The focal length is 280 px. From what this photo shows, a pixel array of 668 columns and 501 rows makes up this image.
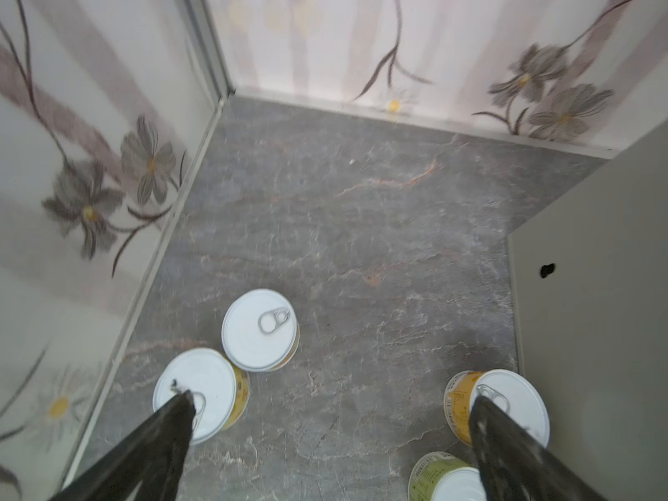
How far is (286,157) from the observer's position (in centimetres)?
44.0

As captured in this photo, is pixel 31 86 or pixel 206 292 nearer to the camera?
pixel 31 86

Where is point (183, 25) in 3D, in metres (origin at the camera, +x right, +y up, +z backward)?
(-0.216, 0.300, -0.391)

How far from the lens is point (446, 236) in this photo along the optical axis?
0.407 m

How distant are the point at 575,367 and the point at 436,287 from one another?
15.2cm

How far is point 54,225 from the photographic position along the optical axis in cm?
26.8

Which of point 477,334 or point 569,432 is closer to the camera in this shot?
point 569,432

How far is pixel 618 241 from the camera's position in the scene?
0.813 feet

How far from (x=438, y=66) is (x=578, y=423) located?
1.508 feet

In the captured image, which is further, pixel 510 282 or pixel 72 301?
pixel 510 282

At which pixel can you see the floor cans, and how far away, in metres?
(260, 330), 0.284 metres

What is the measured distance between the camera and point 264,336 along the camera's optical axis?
0.283m

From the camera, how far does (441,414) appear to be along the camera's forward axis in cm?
32.2

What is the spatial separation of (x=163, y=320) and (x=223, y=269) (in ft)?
0.295

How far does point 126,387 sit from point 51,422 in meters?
0.077

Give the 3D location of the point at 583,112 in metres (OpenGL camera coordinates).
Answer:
(0.414, 0.214, -0.469)

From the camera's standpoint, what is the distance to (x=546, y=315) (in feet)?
1.035

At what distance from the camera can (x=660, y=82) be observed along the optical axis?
1.363 feet
